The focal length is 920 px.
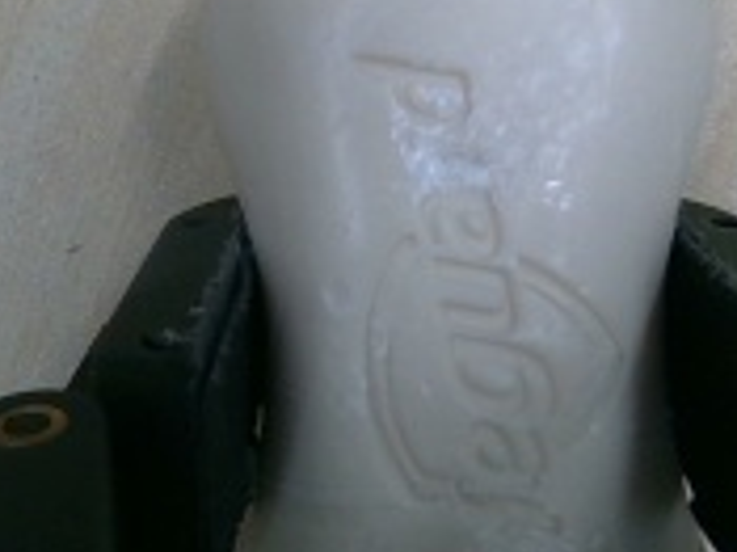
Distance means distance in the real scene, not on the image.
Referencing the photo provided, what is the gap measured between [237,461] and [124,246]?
4.2cm

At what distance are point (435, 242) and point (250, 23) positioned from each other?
0.084ft

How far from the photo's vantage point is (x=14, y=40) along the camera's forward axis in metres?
0.109

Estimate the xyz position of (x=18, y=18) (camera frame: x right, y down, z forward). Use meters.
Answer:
(-0.043, -0.031, 0.109)

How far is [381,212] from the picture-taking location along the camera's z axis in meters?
0.073

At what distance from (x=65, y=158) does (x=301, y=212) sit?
0.047m

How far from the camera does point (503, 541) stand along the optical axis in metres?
0.071

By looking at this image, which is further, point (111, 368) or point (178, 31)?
point (178, 31)

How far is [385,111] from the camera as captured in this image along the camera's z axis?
7.4 cm

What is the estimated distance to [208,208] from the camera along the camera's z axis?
0.337 feet

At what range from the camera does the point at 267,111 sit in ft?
0.256

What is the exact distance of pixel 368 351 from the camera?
73mm

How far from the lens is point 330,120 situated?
0.074m

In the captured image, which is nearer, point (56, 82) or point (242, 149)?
point (242, 149)

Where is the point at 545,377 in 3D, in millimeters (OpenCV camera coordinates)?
(14, 8, 72)

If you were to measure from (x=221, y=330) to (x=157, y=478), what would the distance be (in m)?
0.012

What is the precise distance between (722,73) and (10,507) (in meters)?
0.092

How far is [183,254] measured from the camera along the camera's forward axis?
8.3 centimetres

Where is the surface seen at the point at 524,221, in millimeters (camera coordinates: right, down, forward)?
(12, -4, 73)

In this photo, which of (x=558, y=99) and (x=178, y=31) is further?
(x=178, y=31)
